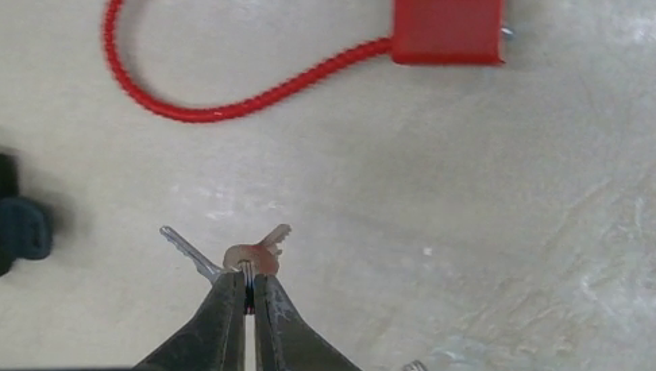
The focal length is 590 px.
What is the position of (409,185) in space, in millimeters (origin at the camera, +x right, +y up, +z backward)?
(26, 0, -201)

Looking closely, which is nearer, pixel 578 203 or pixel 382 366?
pixel 578 203

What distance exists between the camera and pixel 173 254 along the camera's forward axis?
0.230 meters

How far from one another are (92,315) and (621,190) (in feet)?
0.684

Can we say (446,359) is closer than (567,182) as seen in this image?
No

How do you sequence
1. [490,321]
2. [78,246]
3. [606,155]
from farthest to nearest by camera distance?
[78,246] > [490,321] > [606,155]

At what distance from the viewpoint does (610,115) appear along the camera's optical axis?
0.182m

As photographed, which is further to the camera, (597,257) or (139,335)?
(139,335)

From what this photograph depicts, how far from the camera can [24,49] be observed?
225mm

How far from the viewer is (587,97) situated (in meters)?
0.182

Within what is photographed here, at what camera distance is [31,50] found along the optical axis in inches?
8.83

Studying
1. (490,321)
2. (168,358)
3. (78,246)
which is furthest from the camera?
(78,246)

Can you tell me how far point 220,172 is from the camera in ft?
0.711

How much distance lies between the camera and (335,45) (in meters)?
0.196

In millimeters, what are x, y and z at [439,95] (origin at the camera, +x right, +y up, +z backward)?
(35, 29, -192)

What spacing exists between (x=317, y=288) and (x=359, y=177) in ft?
0.149

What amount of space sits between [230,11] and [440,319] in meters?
0.130

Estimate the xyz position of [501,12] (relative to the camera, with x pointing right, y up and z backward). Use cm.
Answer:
(4.5, 4.6, -16.2)

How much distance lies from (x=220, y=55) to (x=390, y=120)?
0.064 m

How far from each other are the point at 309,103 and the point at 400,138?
33mm

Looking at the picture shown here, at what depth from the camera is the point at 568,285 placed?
0.645 ft

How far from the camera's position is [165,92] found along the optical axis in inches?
8.43
